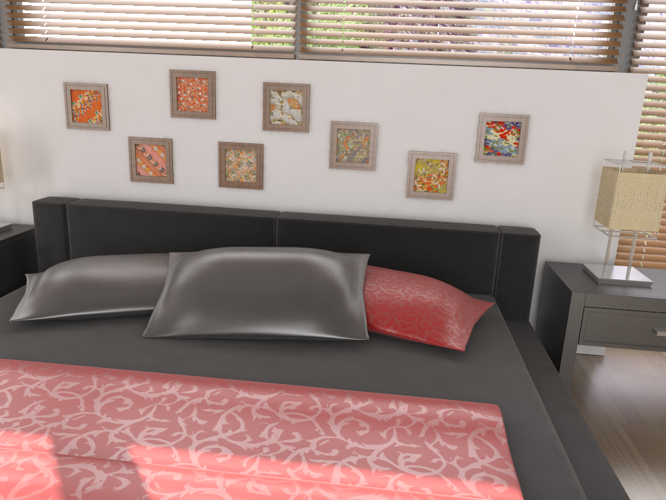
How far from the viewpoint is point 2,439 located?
4.04 feet

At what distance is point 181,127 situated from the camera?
99.6 inches

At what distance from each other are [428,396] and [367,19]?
1772mm

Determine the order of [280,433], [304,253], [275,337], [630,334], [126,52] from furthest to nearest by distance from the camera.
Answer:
[126,52] → [630,334] → [304,253] → [275,337] → [280,433]

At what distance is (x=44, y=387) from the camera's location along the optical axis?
143cm

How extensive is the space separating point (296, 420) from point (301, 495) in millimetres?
282

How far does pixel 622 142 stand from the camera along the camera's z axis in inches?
92.2

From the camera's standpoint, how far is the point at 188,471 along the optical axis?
113 cm

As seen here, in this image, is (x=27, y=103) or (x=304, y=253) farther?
(x=27, y=103)

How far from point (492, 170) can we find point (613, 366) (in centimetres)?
98

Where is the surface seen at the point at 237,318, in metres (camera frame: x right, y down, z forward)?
(-0.30, 0.21, 1.81)

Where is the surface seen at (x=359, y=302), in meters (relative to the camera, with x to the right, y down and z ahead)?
(0.09, 0.17, 1.91)

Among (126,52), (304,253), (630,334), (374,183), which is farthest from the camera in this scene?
(126,52)

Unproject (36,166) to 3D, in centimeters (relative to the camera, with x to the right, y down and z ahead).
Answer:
(-136, -38, 265)

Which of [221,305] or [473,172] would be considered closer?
[221,305]

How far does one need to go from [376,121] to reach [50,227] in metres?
1.49

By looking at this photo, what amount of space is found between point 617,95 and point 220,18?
1779 millimetres

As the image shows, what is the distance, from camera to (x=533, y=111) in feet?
7.71

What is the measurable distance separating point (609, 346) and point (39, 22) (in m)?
2.89

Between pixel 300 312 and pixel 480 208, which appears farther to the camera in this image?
pixel 480 208

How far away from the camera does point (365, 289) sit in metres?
1.98

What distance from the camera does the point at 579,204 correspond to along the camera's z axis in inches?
95.4

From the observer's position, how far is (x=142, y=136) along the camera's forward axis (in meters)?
2.56
